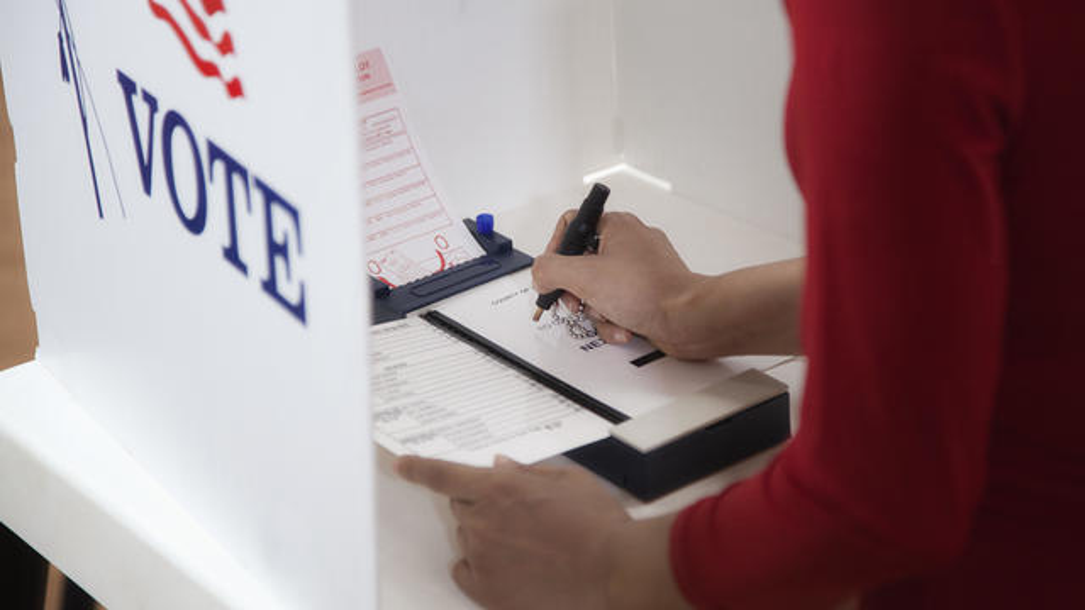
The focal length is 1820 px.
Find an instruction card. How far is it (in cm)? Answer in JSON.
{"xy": [400, 188], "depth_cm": 137.8}
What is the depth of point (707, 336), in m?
1.230
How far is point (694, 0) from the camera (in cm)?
151.4
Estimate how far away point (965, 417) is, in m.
0.863
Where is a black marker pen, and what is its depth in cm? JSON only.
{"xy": [577, 238], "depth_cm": 132.4}
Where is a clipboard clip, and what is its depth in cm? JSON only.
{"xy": [450, 277], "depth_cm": 137.1}
